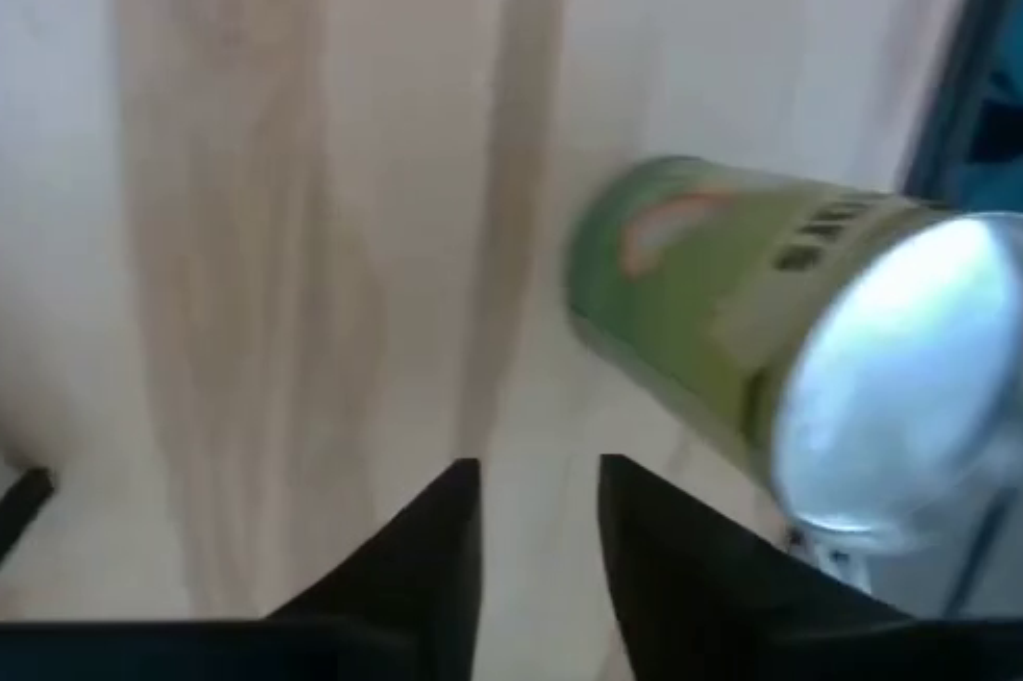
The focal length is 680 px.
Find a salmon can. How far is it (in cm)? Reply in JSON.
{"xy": [838, 319], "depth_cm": 12.2}
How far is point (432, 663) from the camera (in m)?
0.06
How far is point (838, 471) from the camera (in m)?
0.14
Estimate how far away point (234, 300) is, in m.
0.18
